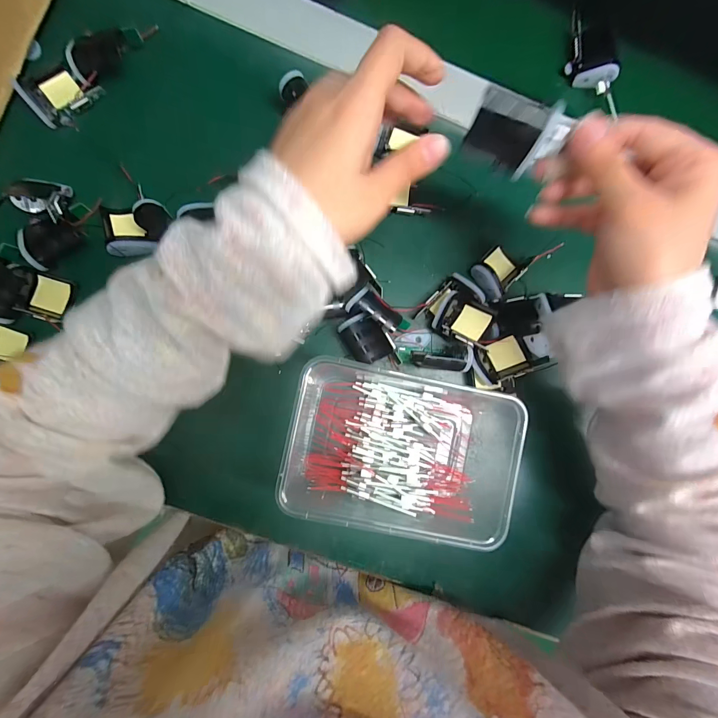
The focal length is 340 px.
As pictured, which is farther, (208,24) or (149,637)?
(208,24)

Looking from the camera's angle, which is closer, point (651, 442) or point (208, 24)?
point (651, 442)

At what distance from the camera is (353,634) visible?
216mm

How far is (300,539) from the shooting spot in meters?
0.282

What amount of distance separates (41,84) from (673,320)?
1.549ft

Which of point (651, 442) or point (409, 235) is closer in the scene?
point (651, 442)

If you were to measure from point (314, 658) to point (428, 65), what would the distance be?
0.325m

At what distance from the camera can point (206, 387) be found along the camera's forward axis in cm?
21.7

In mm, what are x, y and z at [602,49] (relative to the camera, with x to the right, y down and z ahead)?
(221, -281, 307)

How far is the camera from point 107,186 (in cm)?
28.8

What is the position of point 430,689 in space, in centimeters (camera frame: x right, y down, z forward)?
(4.0, 18.6, 19.0)

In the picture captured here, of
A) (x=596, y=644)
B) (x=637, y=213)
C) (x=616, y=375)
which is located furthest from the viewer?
(x=596, y=644)

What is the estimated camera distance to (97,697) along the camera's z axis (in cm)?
14.8

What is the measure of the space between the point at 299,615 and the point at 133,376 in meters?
0.188

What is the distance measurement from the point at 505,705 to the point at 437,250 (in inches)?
12.61

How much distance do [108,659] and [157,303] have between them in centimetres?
16.7

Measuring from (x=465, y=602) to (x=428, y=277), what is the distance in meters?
0.287

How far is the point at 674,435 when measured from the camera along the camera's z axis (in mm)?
192

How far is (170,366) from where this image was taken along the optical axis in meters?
0.175

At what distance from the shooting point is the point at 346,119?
15.1cm

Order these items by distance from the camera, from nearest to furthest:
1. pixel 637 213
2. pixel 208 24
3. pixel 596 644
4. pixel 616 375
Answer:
pixel 637 213
pixel 616 375
pixel 596 644
pixel 208 24

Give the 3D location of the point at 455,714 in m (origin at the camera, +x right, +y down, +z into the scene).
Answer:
(0.052, 0.190, 0.181)

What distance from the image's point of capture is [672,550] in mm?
214
